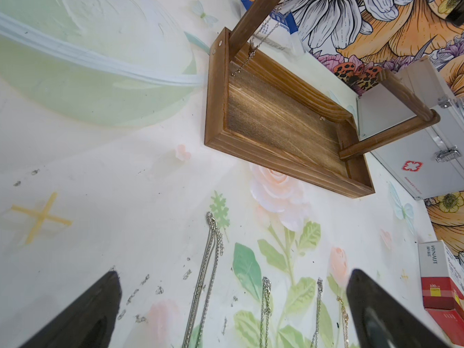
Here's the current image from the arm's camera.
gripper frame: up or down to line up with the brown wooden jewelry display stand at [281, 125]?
down

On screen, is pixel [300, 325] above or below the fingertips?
below

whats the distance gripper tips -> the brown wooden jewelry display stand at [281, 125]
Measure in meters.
0.284 meters

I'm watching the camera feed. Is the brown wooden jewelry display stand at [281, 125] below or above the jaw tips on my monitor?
above

